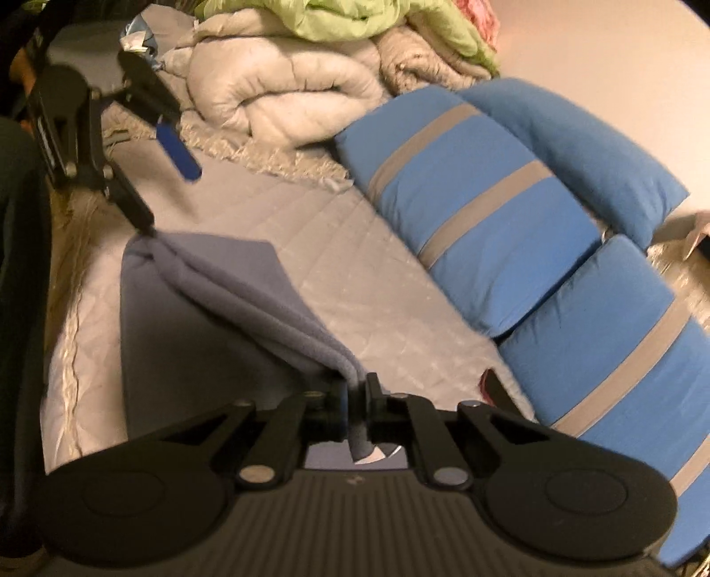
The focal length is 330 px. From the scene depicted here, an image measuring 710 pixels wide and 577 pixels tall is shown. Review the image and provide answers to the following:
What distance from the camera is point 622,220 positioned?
1.514 ft

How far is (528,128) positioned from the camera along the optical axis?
1.971ft

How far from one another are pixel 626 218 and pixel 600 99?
0.512 m

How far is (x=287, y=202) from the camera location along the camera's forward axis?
0.514 meters

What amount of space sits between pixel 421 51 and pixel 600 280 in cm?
67.5

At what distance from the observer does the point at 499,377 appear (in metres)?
0.443

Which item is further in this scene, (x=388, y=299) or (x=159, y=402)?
(x=388, y=299)

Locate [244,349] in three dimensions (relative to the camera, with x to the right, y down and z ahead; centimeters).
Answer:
(-6.9, 3.1, 20.1)

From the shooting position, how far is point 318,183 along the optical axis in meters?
0.640

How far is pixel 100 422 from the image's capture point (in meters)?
0.146

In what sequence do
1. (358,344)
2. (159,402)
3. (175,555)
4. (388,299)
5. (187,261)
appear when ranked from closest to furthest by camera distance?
(175,555), (159,402), (187,261), (358,344), (388,299)

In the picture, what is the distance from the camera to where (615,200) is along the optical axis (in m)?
0.467

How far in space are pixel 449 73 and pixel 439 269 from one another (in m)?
0.585

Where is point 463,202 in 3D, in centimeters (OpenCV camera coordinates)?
(20.3, -18.1, 56.0)

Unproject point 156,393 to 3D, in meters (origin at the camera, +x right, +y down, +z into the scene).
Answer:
(-0.112, 0.053, 0.158)

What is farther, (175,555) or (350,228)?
(350,228)

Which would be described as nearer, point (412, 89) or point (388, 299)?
point (388, 299)

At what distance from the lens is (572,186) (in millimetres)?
548

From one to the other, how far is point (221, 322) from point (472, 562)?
203 millimetres

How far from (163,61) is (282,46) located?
0.448m

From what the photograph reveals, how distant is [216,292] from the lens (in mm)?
200

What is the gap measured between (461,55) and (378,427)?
100.5 cm

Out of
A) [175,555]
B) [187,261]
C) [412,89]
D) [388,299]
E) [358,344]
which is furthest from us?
[412,89]
